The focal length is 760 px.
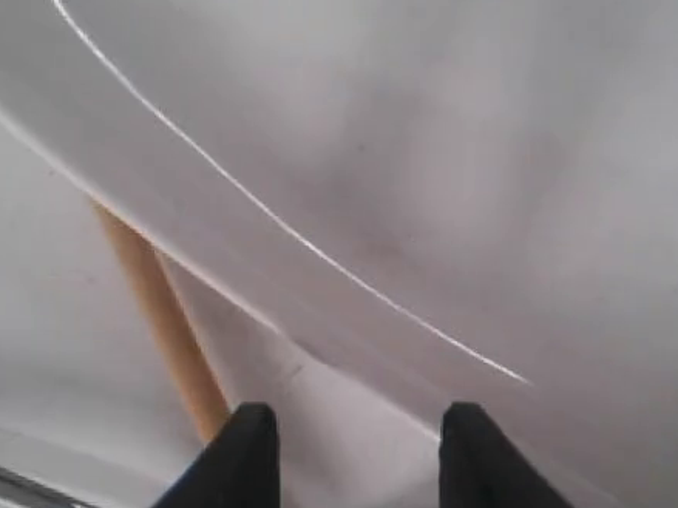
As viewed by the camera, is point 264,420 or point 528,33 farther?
point 528,33

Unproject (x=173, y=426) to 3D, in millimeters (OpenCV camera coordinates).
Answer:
(-33, 34, 152)

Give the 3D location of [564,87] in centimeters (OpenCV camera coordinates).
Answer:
(4.8, -3.5, 16.1)

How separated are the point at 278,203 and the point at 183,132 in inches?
0.95

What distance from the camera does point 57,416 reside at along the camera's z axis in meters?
0.151

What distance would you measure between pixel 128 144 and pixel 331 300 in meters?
0.051

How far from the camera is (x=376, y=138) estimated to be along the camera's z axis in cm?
15.8

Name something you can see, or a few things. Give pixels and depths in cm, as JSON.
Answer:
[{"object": "wooden chopstick", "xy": [159, 314], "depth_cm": 14.9}]

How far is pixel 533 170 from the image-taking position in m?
0.159

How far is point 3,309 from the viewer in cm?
15.2

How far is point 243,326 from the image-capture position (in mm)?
154

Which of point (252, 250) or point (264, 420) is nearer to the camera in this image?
point (264, 420)

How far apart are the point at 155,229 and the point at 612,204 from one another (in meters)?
0.094

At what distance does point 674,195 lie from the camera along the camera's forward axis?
0.525 ft

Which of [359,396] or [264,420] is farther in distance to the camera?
[359,396]

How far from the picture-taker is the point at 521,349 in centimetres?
15.7

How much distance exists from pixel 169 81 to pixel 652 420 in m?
0.121

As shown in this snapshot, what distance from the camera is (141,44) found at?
0.156 meters
